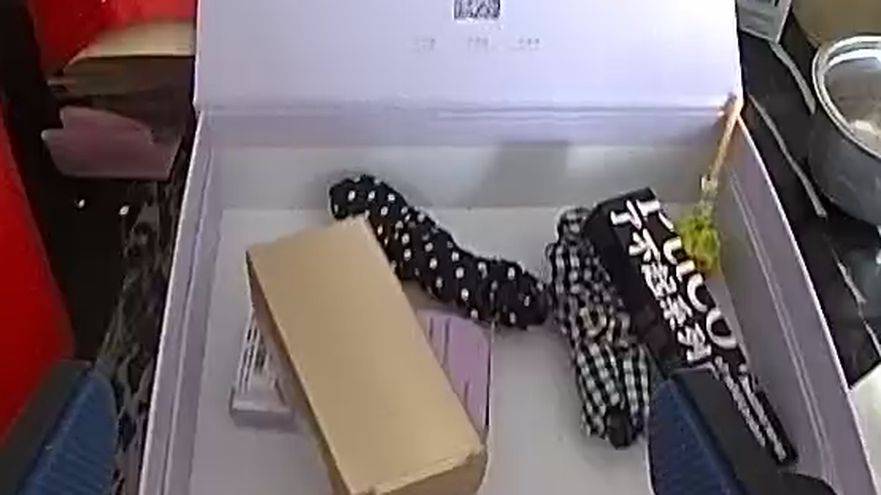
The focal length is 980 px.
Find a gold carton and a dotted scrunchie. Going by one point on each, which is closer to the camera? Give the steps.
Gold carton: pixel (378, 383), depth ≈ 29.2 cm
Dotted scrunchie: pixel (442, 256), depth ≈ 36.6 cm
Depths: 29.2 < 36.6
Answer: gold carton
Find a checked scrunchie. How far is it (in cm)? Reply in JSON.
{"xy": [592, 335], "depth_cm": 34.4}
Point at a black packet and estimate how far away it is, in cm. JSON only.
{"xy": [680, 303], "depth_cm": 33.1}
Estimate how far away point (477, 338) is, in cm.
35.1
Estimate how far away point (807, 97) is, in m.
0.482
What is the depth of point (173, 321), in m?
0.313
